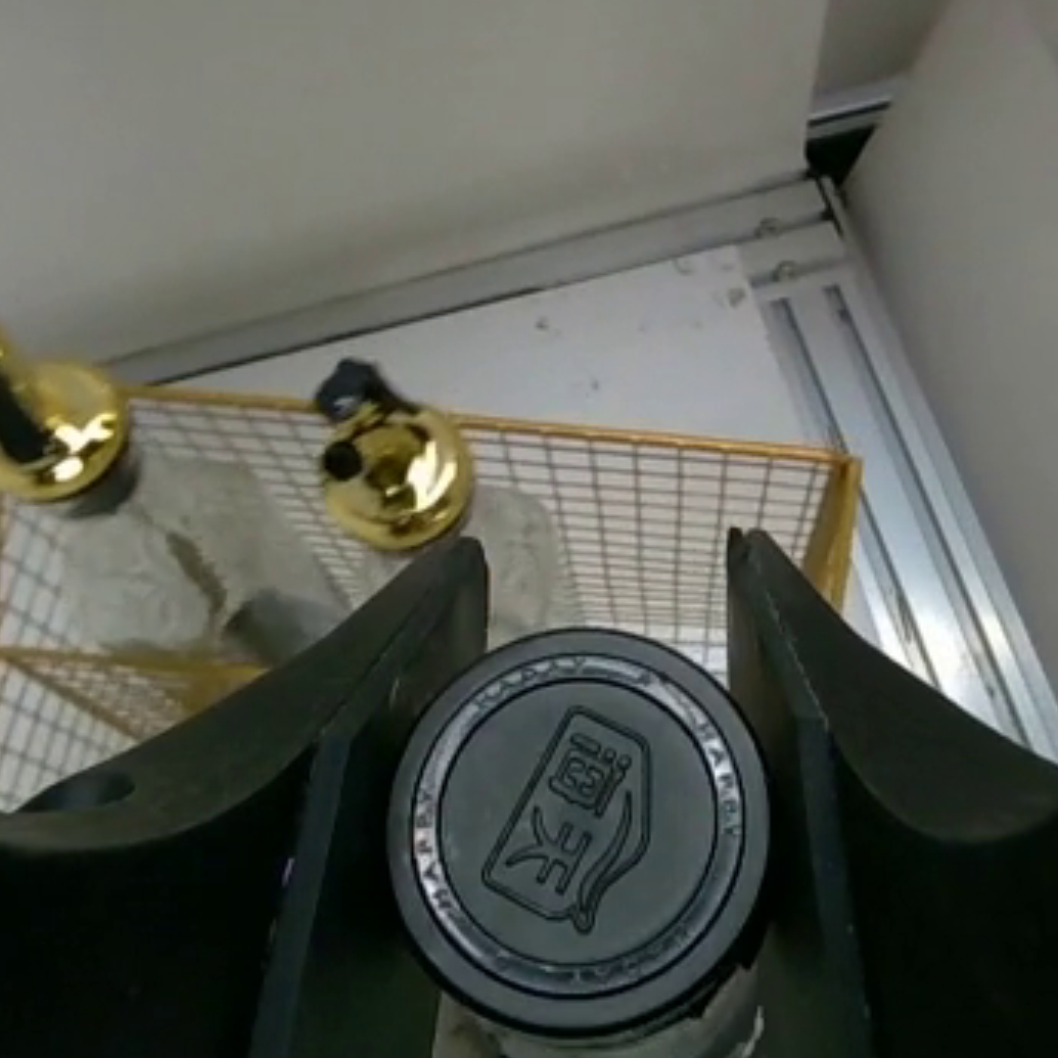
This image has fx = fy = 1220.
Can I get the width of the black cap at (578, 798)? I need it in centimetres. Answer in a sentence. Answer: The real-world width of the black cap at (578, 798) is close to 3.0 cm.
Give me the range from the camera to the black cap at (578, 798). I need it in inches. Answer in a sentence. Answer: The z-distance from the camera to the black cap at (578, 798) is 3.8 in.
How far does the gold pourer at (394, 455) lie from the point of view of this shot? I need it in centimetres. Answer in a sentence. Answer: Seen from the camera, the gold pourer at (394, 455) lies at a depth of 27.0 cm.
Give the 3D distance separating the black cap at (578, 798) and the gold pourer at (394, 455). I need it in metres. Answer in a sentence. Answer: distance from the black cap at (578, 798) to the gold pourer at (394, 455) is roughly 0.183 m
